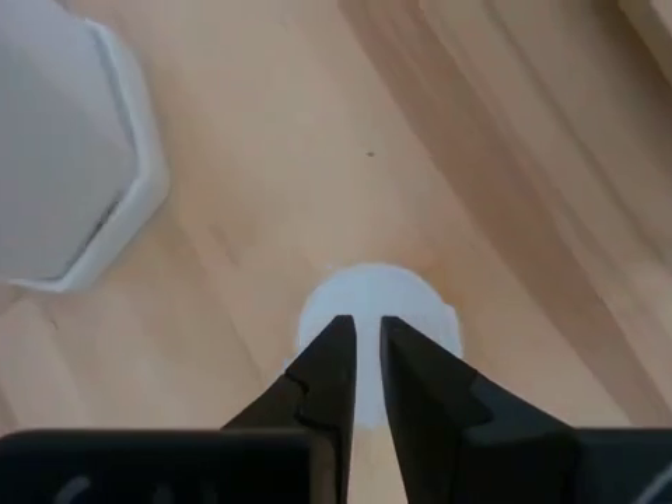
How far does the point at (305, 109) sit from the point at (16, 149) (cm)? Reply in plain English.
The segment joining the point at (16, 149) and the point at (305, 109) has a length of 11.0 centimetres.

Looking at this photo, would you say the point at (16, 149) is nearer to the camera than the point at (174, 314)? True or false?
True.

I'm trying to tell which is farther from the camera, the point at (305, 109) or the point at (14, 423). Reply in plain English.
When the point at (305, 109) and the point at (14, 423) are compared by camera distance, the farther is the point at (14, 423).

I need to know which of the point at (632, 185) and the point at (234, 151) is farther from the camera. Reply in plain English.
As for the point at (632, 185) and the point at (234, 151), the farther away is the point at (234, 151).

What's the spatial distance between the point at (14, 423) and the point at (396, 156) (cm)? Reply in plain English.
The segment joining the point at (14, 423) and the point at (396, 156) has a length of 23.6 centimetres.

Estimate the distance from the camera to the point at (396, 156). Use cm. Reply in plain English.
From the lens, the point at (396, 156) is about 19.2 centimetres away.

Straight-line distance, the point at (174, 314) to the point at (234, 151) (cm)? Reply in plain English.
In the real scene, the point at (174, 314) and the point at (234, 151) are separated by 8.1 centimetres, point to point.

